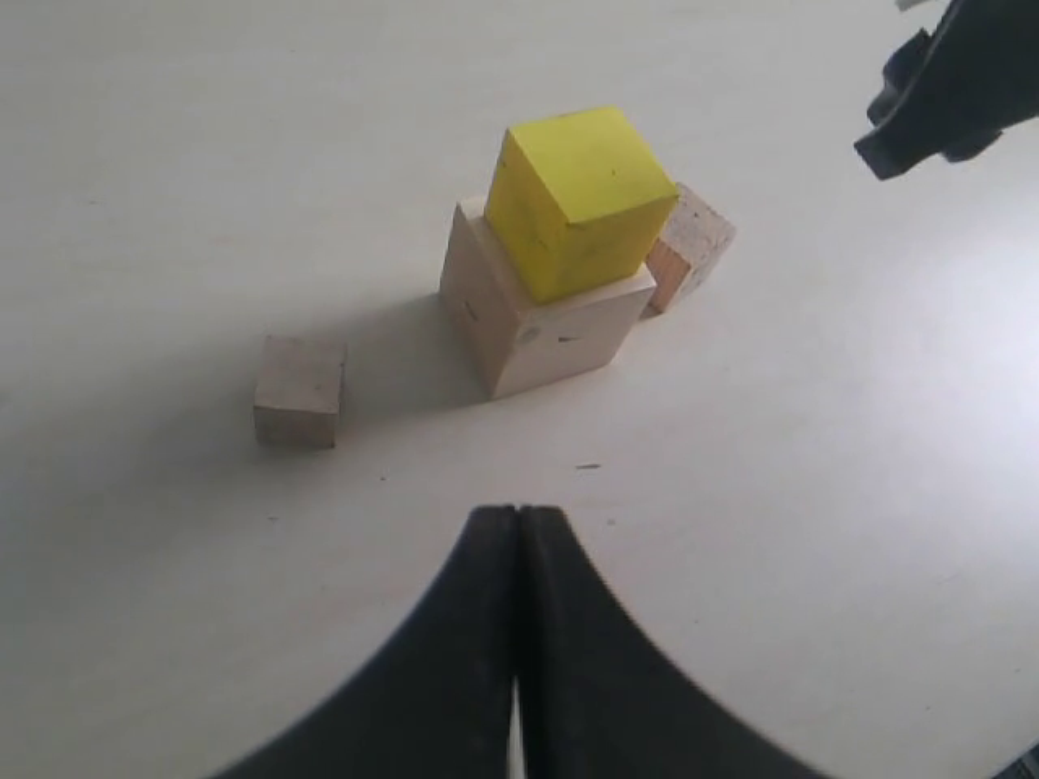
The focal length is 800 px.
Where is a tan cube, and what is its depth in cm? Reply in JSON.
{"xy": [528, 344], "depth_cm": 39.9}
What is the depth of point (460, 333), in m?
0.456
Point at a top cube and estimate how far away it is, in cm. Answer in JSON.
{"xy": [582, 198], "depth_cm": 33.8}
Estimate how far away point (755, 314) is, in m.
0.515
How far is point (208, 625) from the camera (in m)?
0.353
